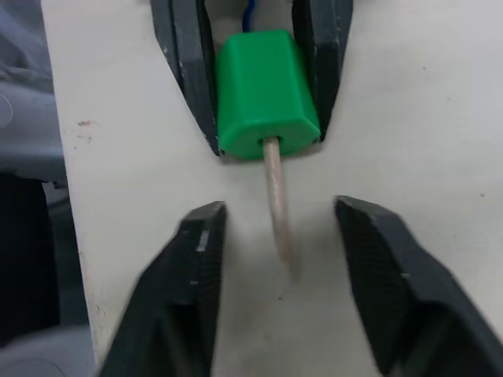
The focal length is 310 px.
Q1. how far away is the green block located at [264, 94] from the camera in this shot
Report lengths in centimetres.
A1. 8.9 centimetres.

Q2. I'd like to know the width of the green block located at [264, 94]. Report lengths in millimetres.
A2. 28 millimetres.

